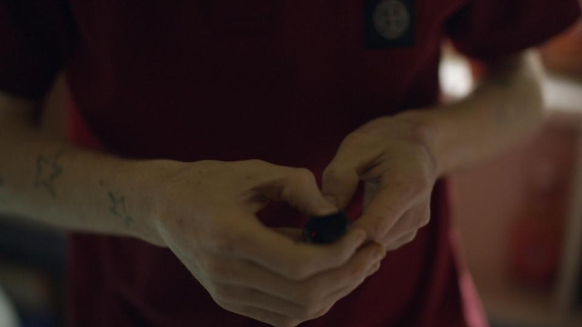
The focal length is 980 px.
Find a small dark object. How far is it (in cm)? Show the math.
Pixel: (325, 227)
Endpoints: (302, 235), (348, 220)
Size in the image = √((348 − 302)² + (235 − 220)²) = 48 px
True size ≈ 2.7 cm
Distance = focal length × true size / size in the image = 980 × 2.7 / 48 = 55.1 cm
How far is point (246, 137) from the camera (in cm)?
64.3
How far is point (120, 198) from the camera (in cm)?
62.8
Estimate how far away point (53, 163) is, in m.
0.68
